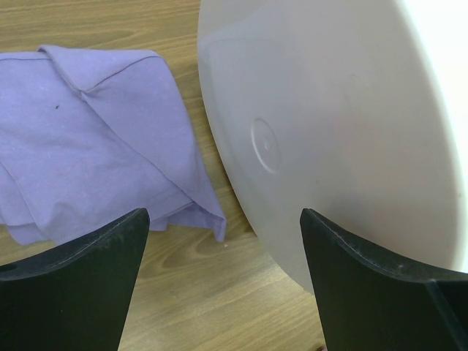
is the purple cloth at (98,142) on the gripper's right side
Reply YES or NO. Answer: NO
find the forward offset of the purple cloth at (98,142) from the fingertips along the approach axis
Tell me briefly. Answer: The purple cloth at (98,142): 10.1 centimeters.
